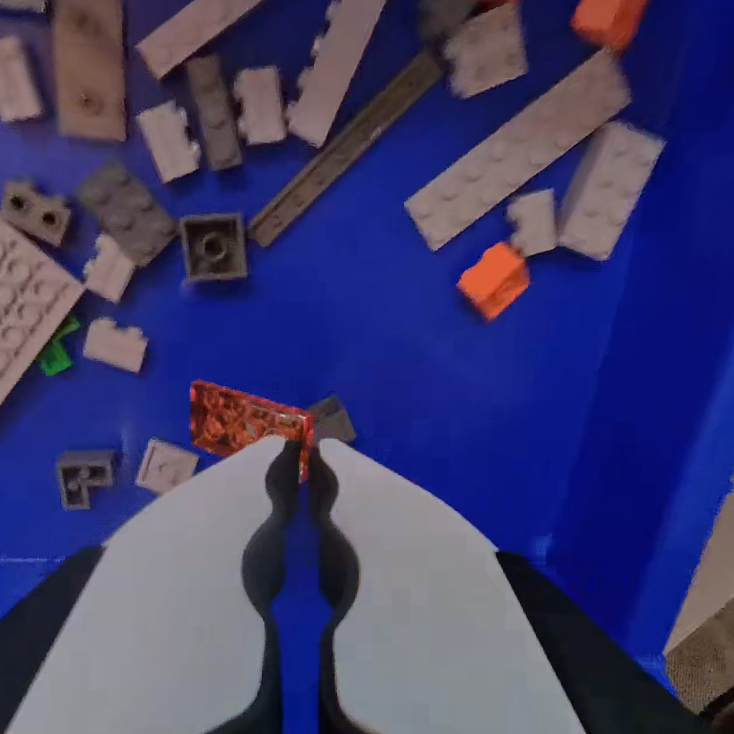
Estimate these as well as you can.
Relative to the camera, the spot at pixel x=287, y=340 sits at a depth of one hundred ninety-eight millimetres.
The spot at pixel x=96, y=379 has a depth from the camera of one hundred eighty-eight millimetres.
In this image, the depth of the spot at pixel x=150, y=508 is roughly ninety-seven millimetres.
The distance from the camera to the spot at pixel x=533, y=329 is two hundred fourteen millimetres.
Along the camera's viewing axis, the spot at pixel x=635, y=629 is one hundred ninety-five millimetres out.
